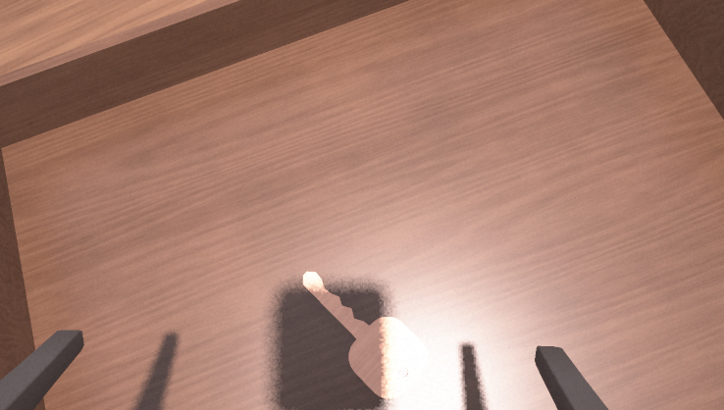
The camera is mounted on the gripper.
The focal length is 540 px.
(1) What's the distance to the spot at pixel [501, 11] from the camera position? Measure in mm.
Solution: 262 mm
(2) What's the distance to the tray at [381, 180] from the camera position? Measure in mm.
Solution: 239 mm
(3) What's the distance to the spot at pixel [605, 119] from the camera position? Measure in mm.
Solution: 243 mm
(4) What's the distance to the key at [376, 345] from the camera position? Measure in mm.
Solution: 216 mm
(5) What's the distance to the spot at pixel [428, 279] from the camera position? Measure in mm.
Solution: 226 mm
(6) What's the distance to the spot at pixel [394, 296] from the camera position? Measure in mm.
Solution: 224 mm
